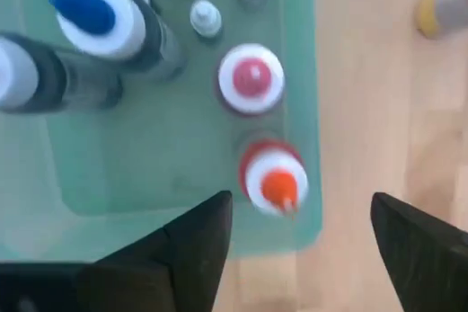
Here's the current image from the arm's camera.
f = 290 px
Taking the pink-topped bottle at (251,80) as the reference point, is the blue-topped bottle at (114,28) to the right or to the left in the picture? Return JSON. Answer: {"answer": "left"}
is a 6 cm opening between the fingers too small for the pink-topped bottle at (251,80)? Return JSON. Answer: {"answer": false}
